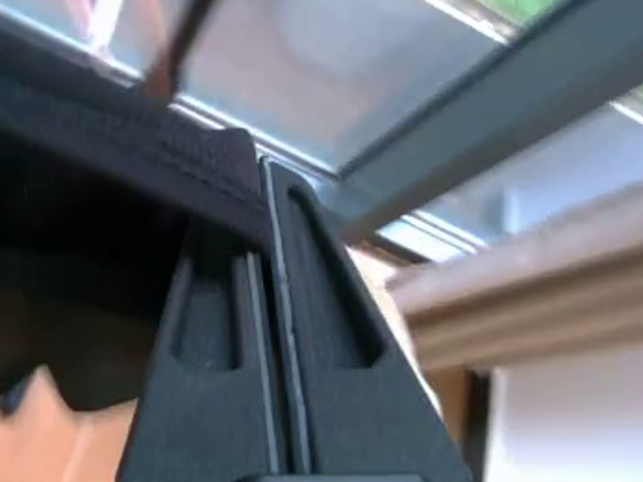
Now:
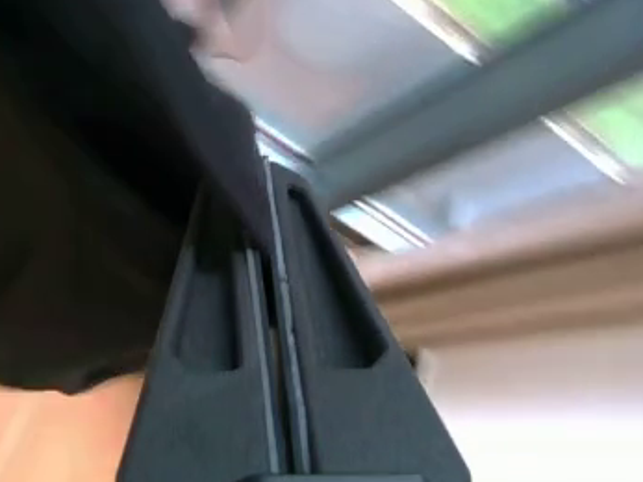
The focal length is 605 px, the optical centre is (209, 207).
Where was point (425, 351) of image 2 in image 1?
[496, 370]
